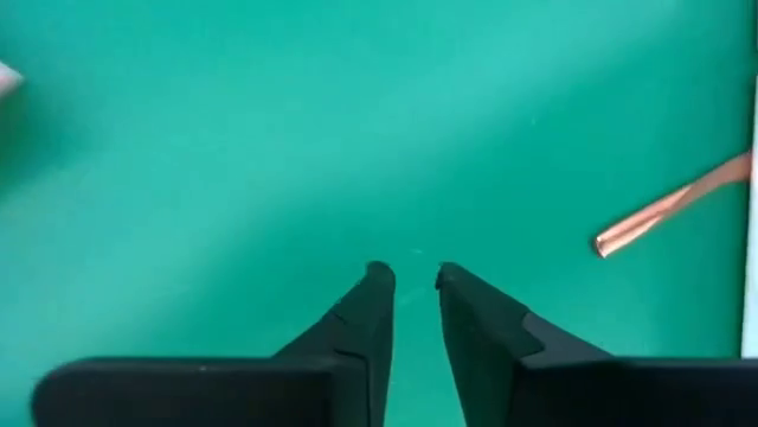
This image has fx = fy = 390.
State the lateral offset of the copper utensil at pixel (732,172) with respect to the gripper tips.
Right 9.3 in.
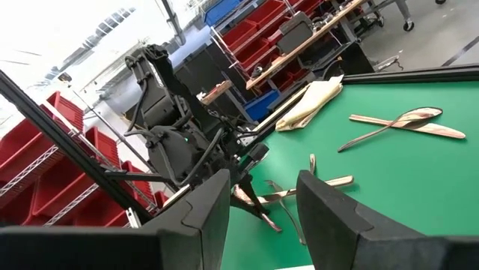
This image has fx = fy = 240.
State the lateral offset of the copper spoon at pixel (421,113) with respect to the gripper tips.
Right 10.3 in.
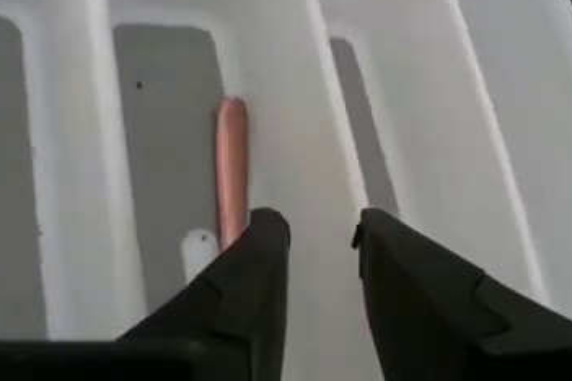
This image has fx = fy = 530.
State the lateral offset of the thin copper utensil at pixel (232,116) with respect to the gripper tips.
Left 0.9 in.
